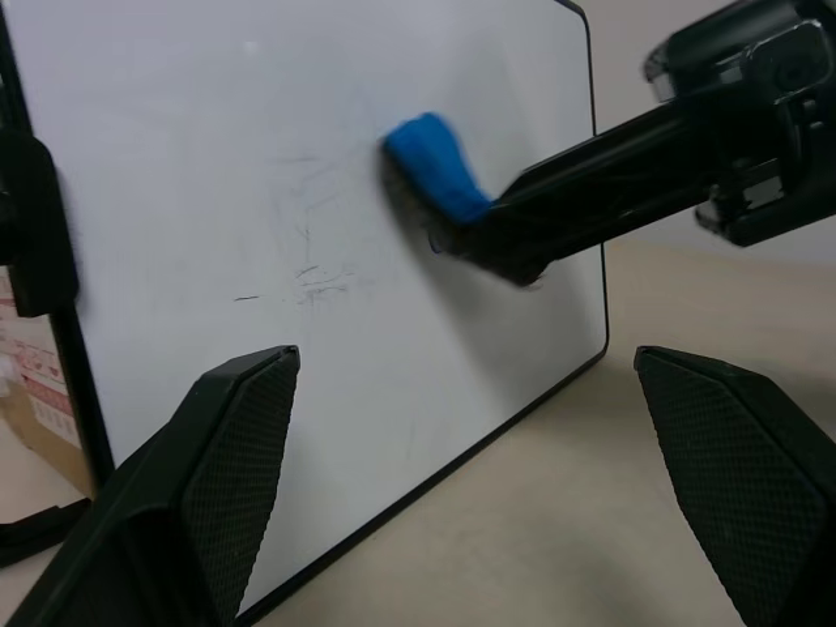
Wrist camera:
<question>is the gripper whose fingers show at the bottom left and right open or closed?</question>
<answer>Open, fingers wide apart</answer>
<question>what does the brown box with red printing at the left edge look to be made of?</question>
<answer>Looks like cardboard</answer>
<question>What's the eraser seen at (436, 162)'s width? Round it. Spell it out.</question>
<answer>two centimetres</answer>
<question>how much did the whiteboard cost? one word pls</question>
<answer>Unknown</answer>
